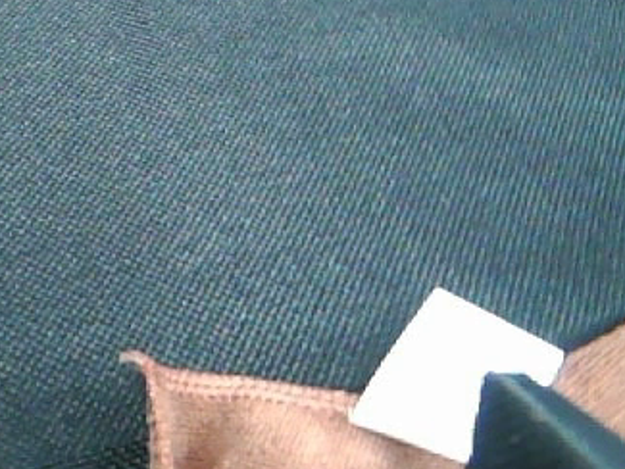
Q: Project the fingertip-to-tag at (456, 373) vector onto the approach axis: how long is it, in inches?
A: 2.5 inches
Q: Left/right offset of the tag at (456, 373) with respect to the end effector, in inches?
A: right 2.2 inches
